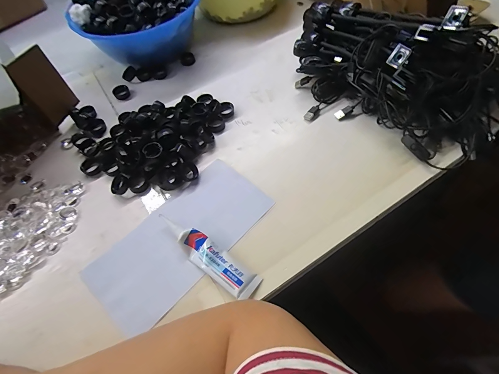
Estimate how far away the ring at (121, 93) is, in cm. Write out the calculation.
Endpoints: (112, 92), (130, 92)
Real size ≈ 3.4 cm
Size in the image = 130 − 112 = 18 px
Focal length ≈ 290 px
Depth = focal length × real size / size in the image = 290 × 3.4 / 18 = 54.8 cm
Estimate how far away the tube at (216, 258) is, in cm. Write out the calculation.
Endpoints: (159, 215), (255, 290)
Real size ≈ 14.8 cm
Size in the image = √((255 − 159)² + (290 − 215)²) = 122 px
Depth = focal length × real size / size in the image = 290 × 14.8 / 122 = 35.2 cm
